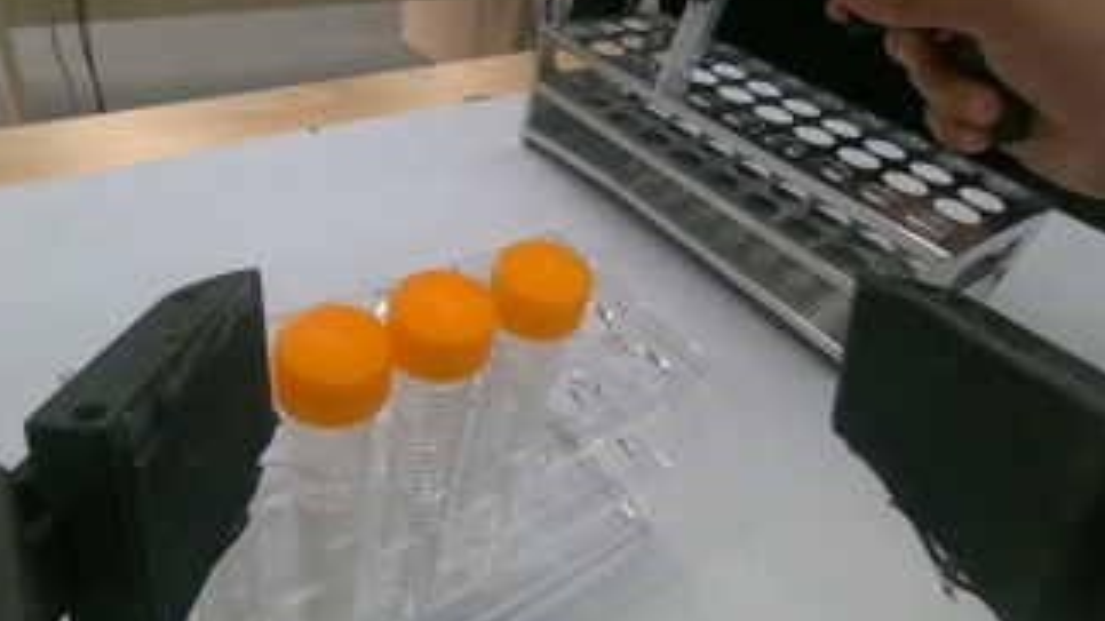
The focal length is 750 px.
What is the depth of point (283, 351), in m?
0.126
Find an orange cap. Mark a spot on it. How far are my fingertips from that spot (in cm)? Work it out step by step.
Where the fingertips would meet: pixel (542, 315), depth: about 11.2 cm
Orange cap: pixel (334, 344), depth: about 12.8 cm
Forward = object depth - fingertip depth = 12.8 - 11.2 = 1.6 cm
Right of the fingertips: about -3.4 cm
Down from the fingertips: about 0.5 cm
Distance = sqrt(forward^2 + right^2 + down^2) = sqrt(1.6^2 + (-3.4)^2 + 0.5^2) = 3.8 cm
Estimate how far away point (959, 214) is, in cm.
29.9
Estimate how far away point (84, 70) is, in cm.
147.6
